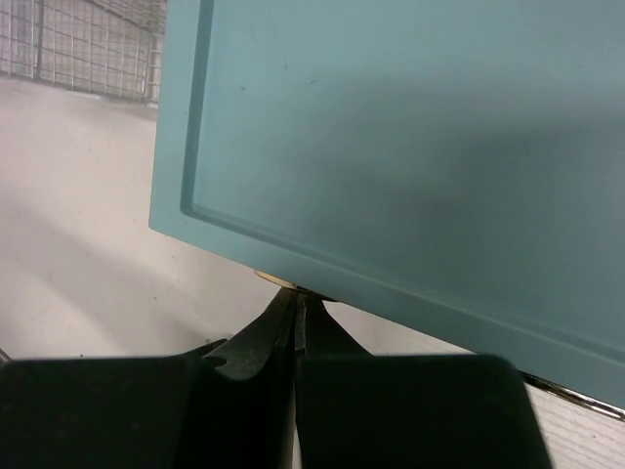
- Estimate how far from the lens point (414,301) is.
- Roughly 82 mm.
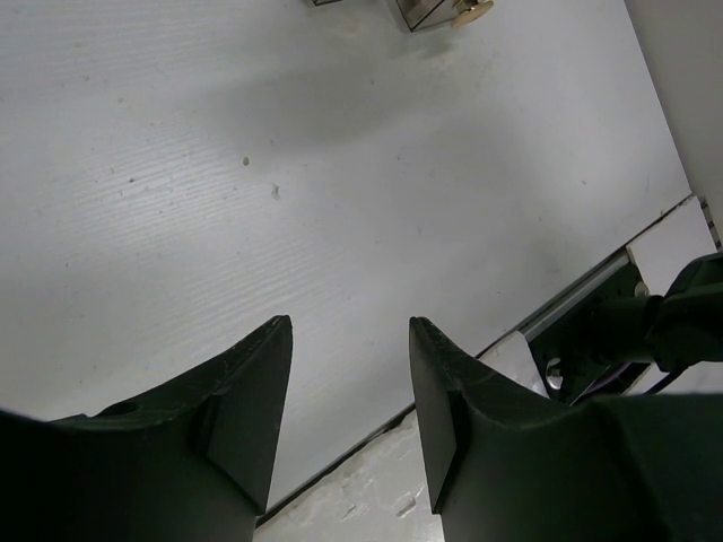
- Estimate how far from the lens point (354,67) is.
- Roughly 344 mm.
